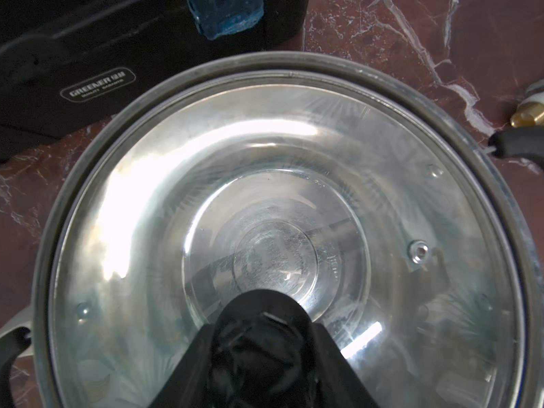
Find which of pixel column 184, row 16 and pixel column 53, row 193 lies farther from the camera. pixel column 53, row 193
Which sits further from the lens, pixel column 200, row 94 or pixel column 158, row 57? pixel column 158, row 57
Which sits closer to the camera, pixel column 363, row 83 or pixel column 22, row 199, in this frame? pixel column 363, row 83
Where along the depth axis is pixel column 501, row 141, counting from the camera in meters? 0.116 metres
What is the true 3D distance from pixel column 22, row 199 to pixel column 53, row 193 in meters? 0.038 metres
